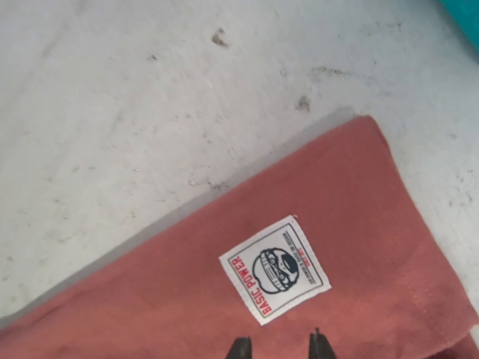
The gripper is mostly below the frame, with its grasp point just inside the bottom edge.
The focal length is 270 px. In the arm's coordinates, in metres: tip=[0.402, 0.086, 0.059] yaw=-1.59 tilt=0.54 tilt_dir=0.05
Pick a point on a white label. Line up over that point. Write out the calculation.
White label: at (273, 269)
Spot straight below the gripper: (282, 312)
Offset right in the image ≈ -0.005 m
Offset up in the image ≈ 0.021 m
Image right, in the arm's axes = (cos(yaw), sin(yaw)) = (cos(-1.59), sin(-1.59)) = (-0.019, -1.000)
Image up, in the arm's axes = (-sin(yaw), cos(yaw)) = (1.000, -0.019)
Move = offset right × image right + offset up × image up = -0.005 × (-0.019, -1.000) + 0.021 × (1.000, -0.019) = (0.021, 0.005) m
Target = tip + move = (0.402, 0.086) + (0.021, 0.005) = (0.423, 0.091) m
Distance to move = √(0.021² + 0.005²) = 0.022 m
Already lined up (within 0.02 m)? 0.022 ≥ 0.02, so no
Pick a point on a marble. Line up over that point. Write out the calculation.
Marble: at (82, 117)
Spot straight below the gripper: (282, 312)
Offset right in the image ≈ -0.109 m
Offset up in the image ≈ 0.095 m
Image right, in the arm's axes = (cos(yaw), sin(yaw)) = (cos(-1.59), sin(-1.59)) = (-0.019, -1.000)
Image up, in the arm's axes = (-sin(yaw), cos(yaw)) = (1.000, -0.019)
Move = offset right × image right + offset up × image up = -0.109 × (-0.019, -1.000) + 0.095 × (1.000, -0.019) = (0.097, 0.107) m
Target = tip + move = (0.402, 0.086) + (0.097, 0.107) = (0.499, 0.193) m
Distance to move = √(0.097² + 0.107²) = 0.144 m
Already lined up (within 0.02 m)? 0.144 ≥ 0.02, so no
